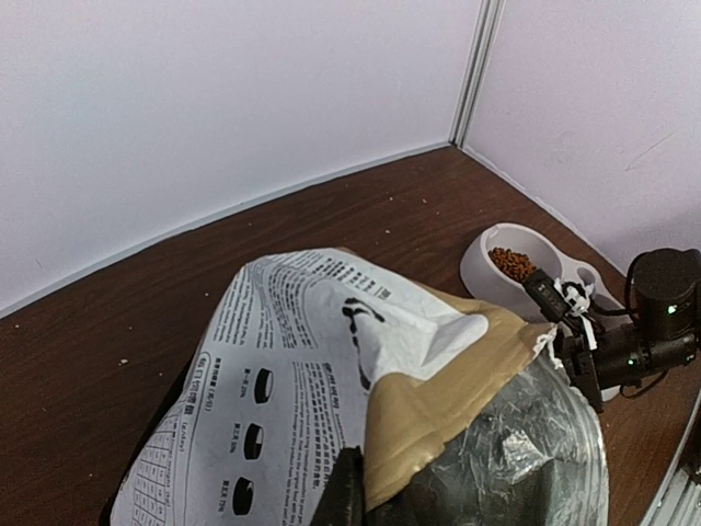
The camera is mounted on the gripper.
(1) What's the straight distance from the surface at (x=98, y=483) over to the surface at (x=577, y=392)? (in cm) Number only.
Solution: 42.3
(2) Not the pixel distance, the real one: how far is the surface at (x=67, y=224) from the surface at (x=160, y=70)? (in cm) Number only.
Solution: 25.0
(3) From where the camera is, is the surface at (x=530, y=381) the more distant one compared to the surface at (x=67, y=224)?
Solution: no
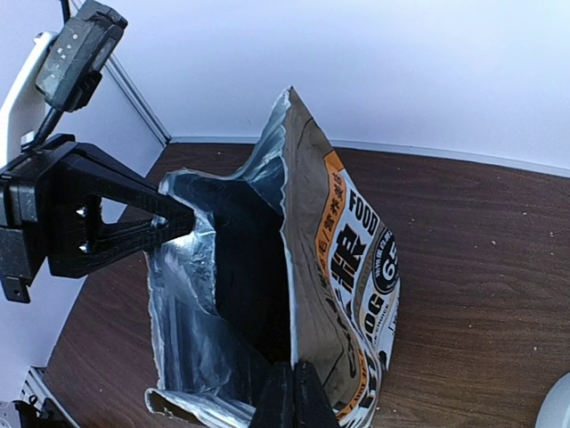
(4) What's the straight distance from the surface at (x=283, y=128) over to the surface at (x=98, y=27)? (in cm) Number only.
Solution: 11.0
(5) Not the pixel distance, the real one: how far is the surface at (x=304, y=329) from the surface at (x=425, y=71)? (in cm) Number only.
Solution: 46.2
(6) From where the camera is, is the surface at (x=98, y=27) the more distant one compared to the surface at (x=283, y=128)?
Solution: no
